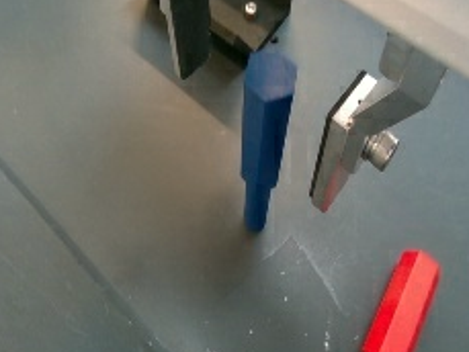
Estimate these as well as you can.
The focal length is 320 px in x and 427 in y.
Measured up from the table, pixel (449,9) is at 154 millimeters.
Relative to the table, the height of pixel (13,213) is 18 millimeters.
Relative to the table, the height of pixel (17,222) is 20 millimeters.
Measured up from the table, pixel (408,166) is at 0 millimeters.
